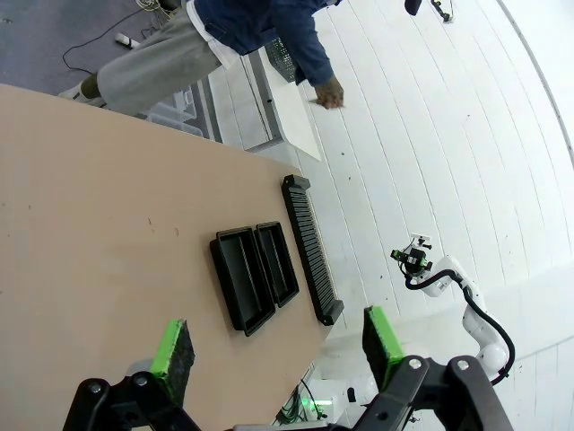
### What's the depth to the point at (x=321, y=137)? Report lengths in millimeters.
about 2130mm

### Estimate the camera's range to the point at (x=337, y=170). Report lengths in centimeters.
about 210.0cm

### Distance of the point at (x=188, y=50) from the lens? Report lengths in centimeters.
about 96.8cm

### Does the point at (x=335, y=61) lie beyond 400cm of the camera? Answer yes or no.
no

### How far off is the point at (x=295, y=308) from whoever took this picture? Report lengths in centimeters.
about 83.2cm

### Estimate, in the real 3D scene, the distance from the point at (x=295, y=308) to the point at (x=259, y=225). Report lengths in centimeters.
about 26.9cm

